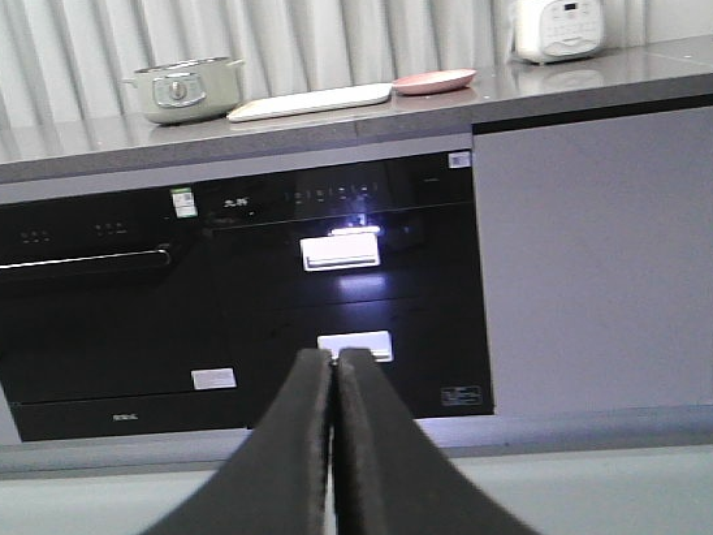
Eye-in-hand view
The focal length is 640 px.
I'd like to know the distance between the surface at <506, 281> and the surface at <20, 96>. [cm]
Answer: About 158.4 centimeters
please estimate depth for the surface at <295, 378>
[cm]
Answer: About 10.2 centimeters
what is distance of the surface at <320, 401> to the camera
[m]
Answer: About 0.095 meters
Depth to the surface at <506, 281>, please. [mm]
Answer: About 1389 millimeters
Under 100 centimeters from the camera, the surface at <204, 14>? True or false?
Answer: False
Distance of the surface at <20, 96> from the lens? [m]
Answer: About 1.963 meters
